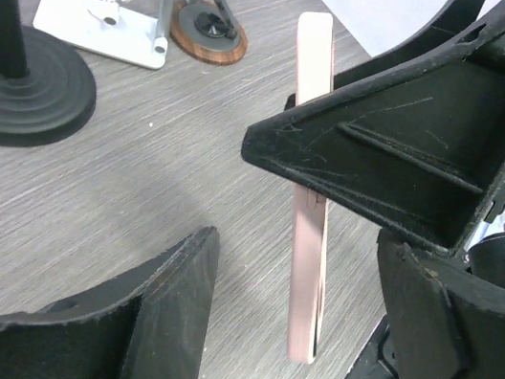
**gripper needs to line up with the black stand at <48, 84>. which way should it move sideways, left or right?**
left

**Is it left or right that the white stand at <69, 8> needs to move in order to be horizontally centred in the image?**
right

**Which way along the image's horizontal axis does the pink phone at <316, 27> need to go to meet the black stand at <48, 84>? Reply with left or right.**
left

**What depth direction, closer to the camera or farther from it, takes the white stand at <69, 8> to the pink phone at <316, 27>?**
closer

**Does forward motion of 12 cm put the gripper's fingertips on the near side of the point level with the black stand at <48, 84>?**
yes

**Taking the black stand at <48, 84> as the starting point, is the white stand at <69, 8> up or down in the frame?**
up

